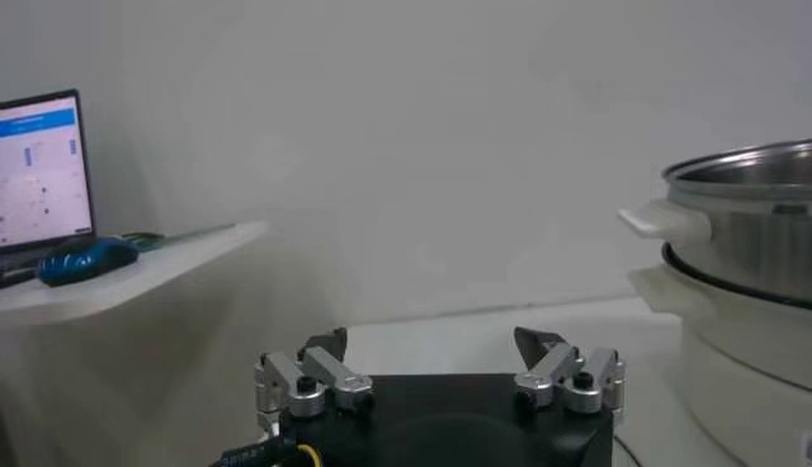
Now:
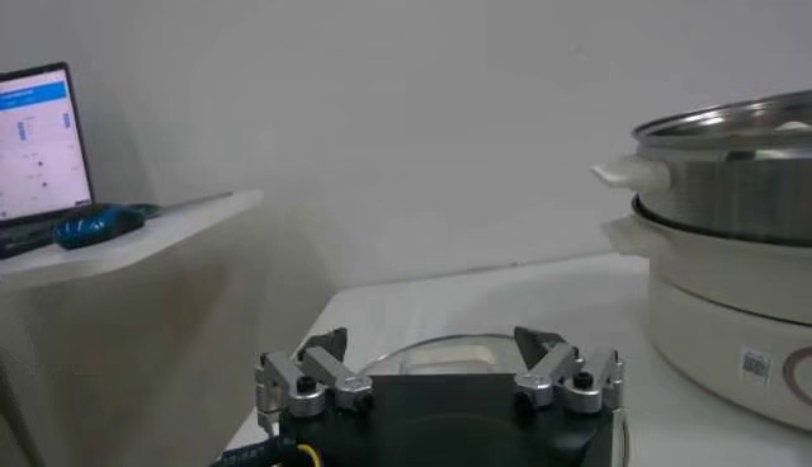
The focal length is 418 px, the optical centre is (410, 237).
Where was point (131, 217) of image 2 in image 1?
[123, 252]
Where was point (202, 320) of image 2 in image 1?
[201, 352]
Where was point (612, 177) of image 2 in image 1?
[643, 225]
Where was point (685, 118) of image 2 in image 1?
[722, 159]
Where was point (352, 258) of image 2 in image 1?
[357, 292]
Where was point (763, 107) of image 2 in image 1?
[808, 148]
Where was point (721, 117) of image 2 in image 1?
[761, 158]
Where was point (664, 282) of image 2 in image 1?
[700, 342]
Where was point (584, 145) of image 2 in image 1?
[604, 180]
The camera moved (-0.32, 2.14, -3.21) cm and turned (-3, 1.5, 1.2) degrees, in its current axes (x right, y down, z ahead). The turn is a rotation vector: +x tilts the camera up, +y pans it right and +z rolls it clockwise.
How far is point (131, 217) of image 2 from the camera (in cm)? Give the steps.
Match in image 1: (123, 252)
Lens distortion: small
With the camera's turn undone = (123, 252) rotated by (3, -1.5, -1.2) degrees = (107, 236)
Parallax in x = 107 - 131 = -24 px
Pixels from centre = 107 - 410 = -303 px
Depth = (focal length · move right - pixels from centre · move ahead) / parallax = (418 · (-0.32) - (-303) · (-3.21)) / (-24) = (-133.76 - 972.63) / (-24) = -1106.39 / (-24) = 46.1 cm
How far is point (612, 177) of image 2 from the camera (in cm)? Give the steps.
Match in image 1: (643, 225)
Lens distortion: small
With the camera's turn undone = (643, 225) rotated by (3, -1.5, -1.2) degrees = (629, 199)
Parallax in y = 199 - 177 = 22 px
Pixels from centre = 199 - 237 = -38 px
Depth = (focal length · move down - pixels from centre · move ahead) / parallax = (418 · 2.14 - (-38) · (-3.21)) / 22 = (894.52 - 121.98) / 22 = 772.54 / 22 = 35.1 cm
